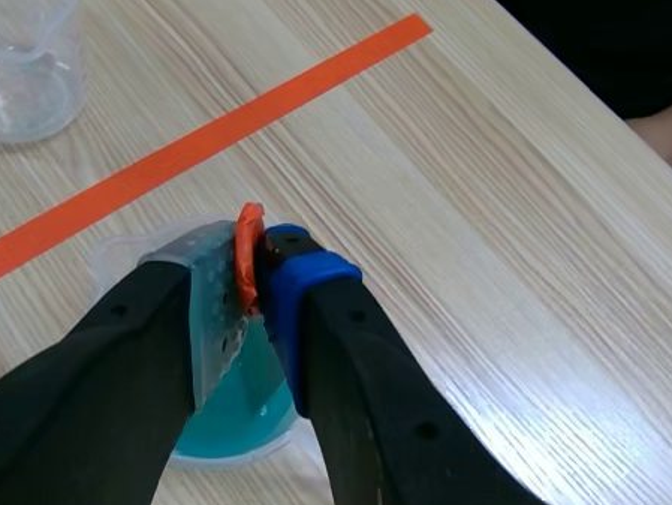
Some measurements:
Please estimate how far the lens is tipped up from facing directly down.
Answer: roughly 24 deg
